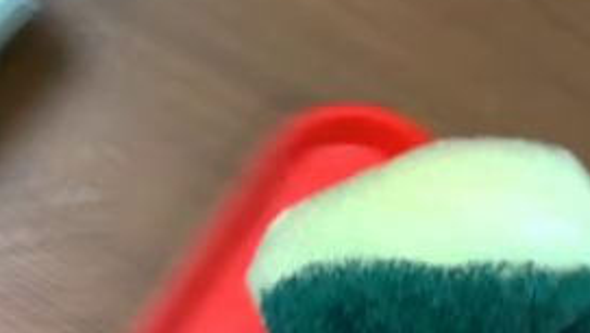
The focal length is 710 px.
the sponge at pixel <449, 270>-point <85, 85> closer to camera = sponge at pixel <449, 270>
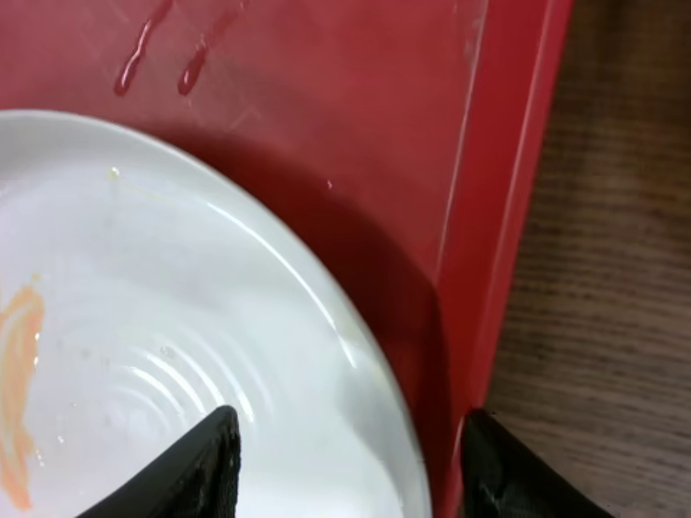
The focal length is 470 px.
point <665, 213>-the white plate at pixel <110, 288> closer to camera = point <665, 213>
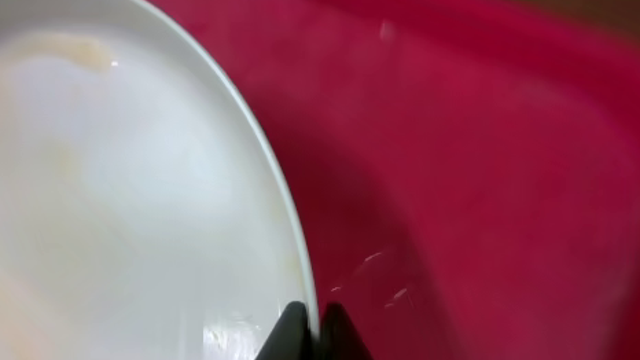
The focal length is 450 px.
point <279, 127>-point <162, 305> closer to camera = point <162, 305>
